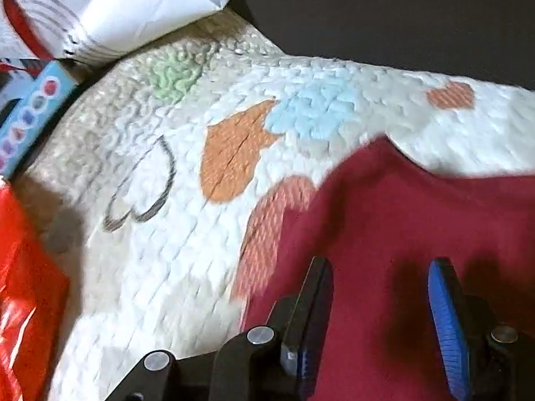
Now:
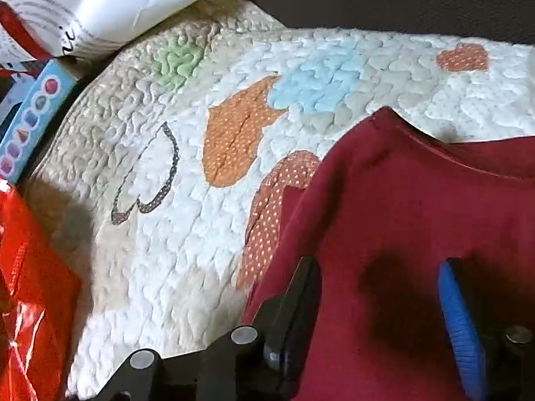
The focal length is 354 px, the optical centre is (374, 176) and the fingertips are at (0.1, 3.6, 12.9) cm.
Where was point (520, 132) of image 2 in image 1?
[499, 167]
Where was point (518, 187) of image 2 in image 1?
[500, 214]
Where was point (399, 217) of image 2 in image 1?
[393, 240]
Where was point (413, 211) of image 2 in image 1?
[406, 235]
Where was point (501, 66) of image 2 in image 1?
[485, 106]
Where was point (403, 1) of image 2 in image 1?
[398, 39]
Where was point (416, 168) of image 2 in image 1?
[408, 194]
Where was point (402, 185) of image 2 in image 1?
[395, 210]
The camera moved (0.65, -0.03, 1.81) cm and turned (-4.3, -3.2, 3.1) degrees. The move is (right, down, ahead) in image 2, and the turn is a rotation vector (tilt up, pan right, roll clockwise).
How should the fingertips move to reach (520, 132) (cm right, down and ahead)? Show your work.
In image 1: (499, 167)
Lens distortion: small
With the camera's turn undone = (499, 167) rotated by (4.3, 3.2, -3.1) degrees = (521, 132)
Parallax in x = 521 − 520 = 1 px, too small to triangulate
Estimated depth ≈ 18.1 cm
Right of the camera ≈ 8.0 cm
Down from the camera ≈ -2.4 cm
Offset = (right, down, depth) − fingertips = (8.0, -2.4, 18.1) − (0.1, 3.6, 12.9) = (7.9, -6.0, 5.2) cm
Is that point where the fingertips would close? no
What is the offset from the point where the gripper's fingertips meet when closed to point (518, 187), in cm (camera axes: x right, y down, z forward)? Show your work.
In image 1: (500, 214)
Lens distortion: small
With the camera's turn undone = (500, 214) rotated by (4.3, 3.2, -3.1) degrees = (523, 180)
Parallax in y = 180 − 187 = -7 px, too small to triangulate
Estimated depth ≈ 14.8 cm
Right of the camera ≈ 6.4 cm
Down from the camera ≈ 0.5 cm
Offset = (right, down, depth) − fingertips = (6.4, 0.5, 14.8) − (0.1, 3.6, 12.9) = (6.3, -3.1, 1.9) cm
Is that point where the fingertips would close? no
